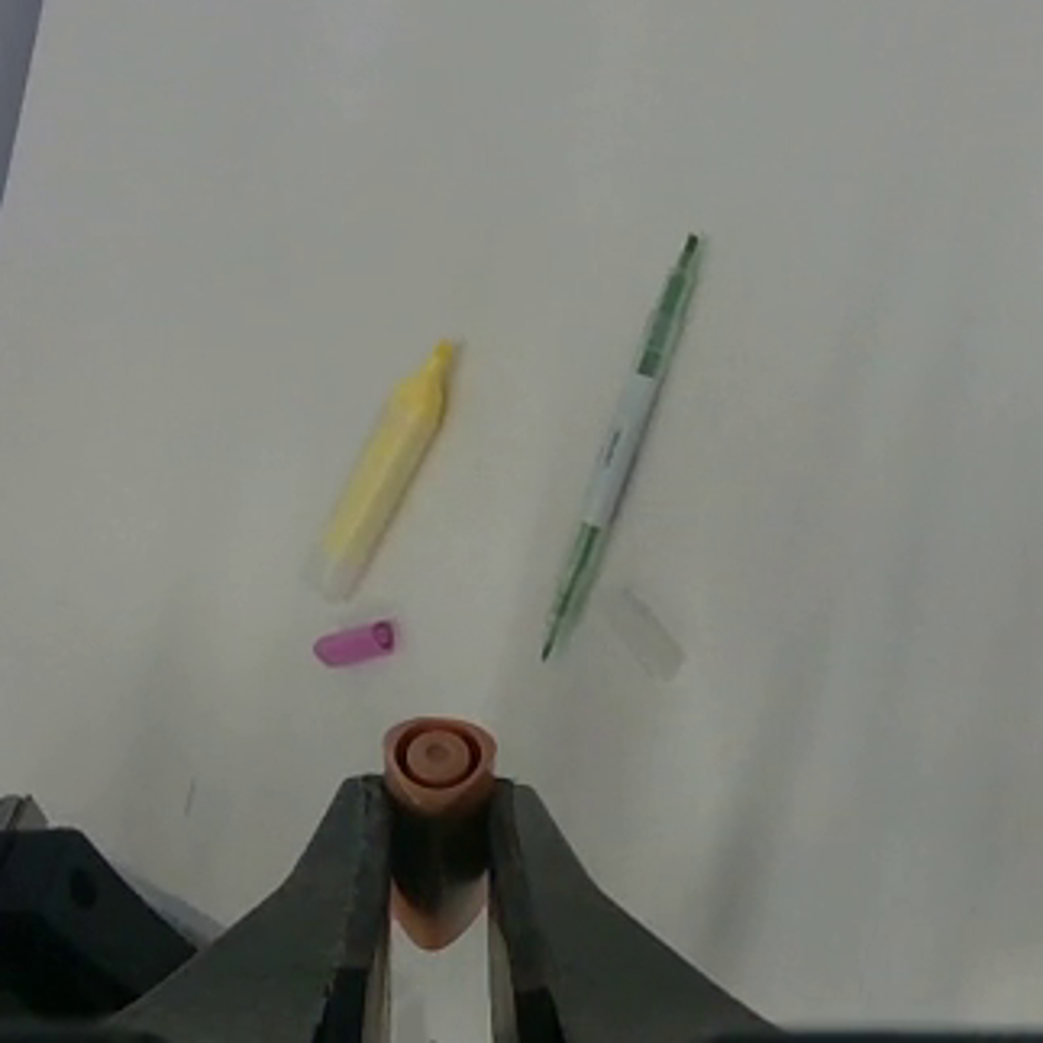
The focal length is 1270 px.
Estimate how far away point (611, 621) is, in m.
0.392
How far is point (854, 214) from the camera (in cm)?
35.2
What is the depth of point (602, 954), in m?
0.093
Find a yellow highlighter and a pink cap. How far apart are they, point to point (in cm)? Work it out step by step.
Yellow highlighter: pixel (414, 411), depth ≈ 44.5 cm
Pink cap: pixel (356, 644), depth ≈ 45.7 cm
Gap in the image plane ≈ 8.4 cm
Depth gap = 45.7 − 44.5 = 1.2 cm
Total distance = √(gap in the image plane² + depth gap²) = √(8.4² + 1.2²) = 8.5 cm
